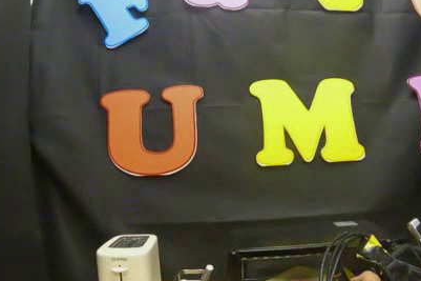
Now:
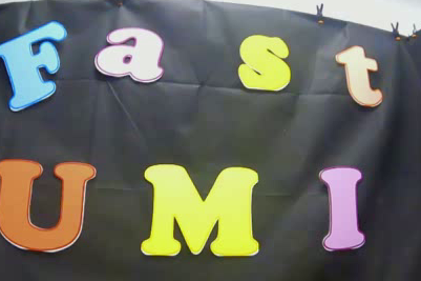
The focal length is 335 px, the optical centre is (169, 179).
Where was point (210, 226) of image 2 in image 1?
[318, 134]
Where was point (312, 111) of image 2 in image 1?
[388, 27]
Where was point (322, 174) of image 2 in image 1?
[410, 81]
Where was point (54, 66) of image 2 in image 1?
[142, 5]
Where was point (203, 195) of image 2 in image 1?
[307, 105]
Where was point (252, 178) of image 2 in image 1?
[348, 87]
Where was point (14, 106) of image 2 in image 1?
[109, 44]
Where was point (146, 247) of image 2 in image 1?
[261, 159]
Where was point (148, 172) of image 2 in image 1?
[253, 87]
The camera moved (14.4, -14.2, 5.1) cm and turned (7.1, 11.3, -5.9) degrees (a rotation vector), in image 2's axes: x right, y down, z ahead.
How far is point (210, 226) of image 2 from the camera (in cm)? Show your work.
In image 1: (318, 134)
Lens distortion: too large to triangulate
Depth by eye: about 91.9 cm
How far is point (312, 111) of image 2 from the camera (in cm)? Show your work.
In image 1: (388, 27)
Lens distortion: too large to triangulate
Depth by eye: about 99.8 cm
